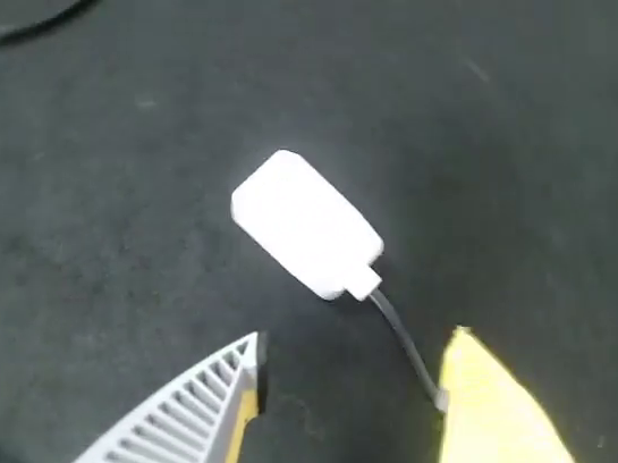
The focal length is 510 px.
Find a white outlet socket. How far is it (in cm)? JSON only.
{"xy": [307, 241], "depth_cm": 18.4}
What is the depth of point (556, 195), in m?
0.220
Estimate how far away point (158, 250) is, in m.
0.195
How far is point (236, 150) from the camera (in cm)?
20.9
